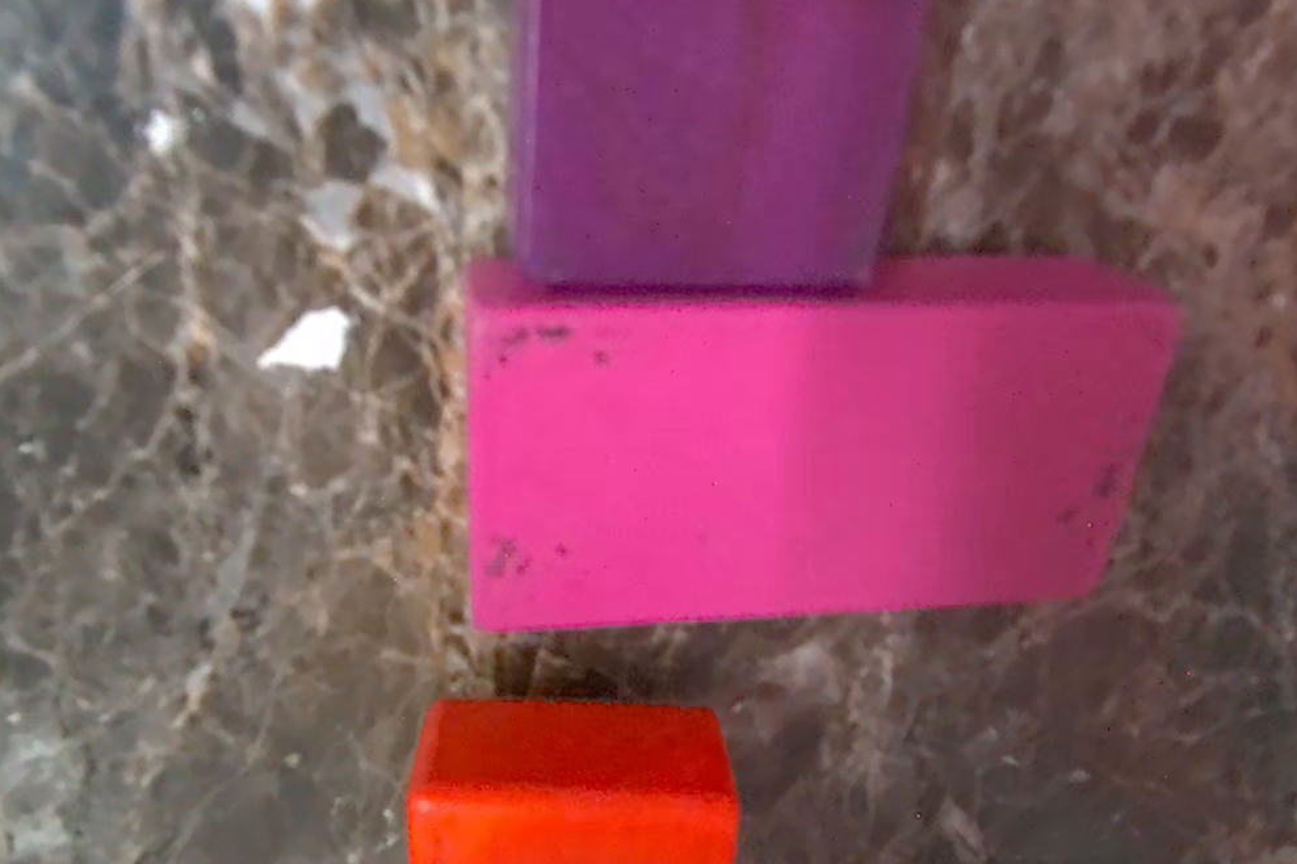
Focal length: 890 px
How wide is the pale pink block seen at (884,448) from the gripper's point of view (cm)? Roughly 2.8 cm.
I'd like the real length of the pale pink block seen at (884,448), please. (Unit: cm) close to 6.0 cm
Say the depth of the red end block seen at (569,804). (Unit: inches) It's about 3.0 in away.
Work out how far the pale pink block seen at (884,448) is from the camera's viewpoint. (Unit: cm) Roughly 7.6 cm.
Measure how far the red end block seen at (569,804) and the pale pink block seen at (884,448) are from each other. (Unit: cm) About 4.0 cm, straight-line.
